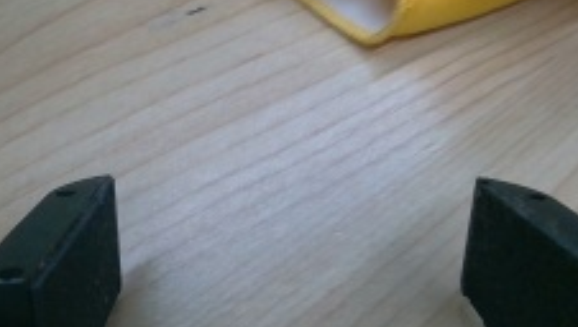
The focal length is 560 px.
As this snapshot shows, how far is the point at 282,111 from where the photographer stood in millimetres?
130

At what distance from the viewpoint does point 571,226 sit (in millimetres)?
78

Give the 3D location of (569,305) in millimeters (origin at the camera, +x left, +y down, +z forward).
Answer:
(-35, 18, 72)

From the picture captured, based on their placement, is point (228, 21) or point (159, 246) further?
point (228, 21)

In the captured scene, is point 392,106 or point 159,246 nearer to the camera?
point 159,246

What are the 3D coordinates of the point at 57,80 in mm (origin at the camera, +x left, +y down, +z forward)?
(56, -20, 130)

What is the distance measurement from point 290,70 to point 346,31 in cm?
1.9

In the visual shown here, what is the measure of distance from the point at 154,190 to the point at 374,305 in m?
0.05

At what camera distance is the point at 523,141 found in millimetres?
131

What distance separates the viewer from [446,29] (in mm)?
148

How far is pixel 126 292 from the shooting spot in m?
0.10

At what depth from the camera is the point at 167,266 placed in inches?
4.25

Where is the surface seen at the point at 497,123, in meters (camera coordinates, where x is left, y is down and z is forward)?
(-0.048, -0.009, 0.133)

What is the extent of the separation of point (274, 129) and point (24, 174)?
0.184ft

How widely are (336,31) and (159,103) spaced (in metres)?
0.05

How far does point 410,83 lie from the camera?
138 mm

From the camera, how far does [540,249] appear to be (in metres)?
0.08

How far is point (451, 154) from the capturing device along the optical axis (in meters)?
0.13

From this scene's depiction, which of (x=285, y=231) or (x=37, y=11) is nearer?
(x=285, y=231)

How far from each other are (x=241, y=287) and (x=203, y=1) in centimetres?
7.9
